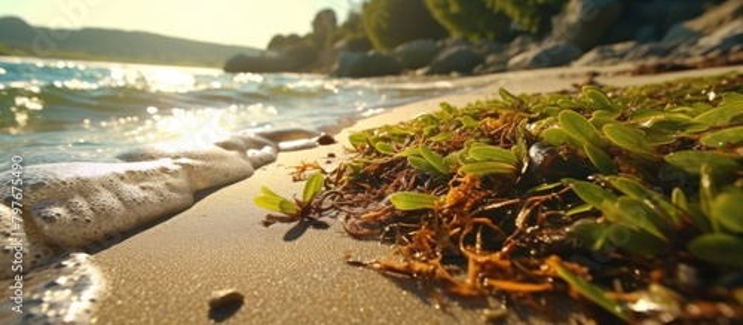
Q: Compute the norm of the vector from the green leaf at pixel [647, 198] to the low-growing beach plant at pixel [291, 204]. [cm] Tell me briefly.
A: My estimate is 36 centimeters.
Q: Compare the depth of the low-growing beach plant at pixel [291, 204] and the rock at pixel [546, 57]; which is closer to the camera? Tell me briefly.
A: The low-growing beach plant is nearer.
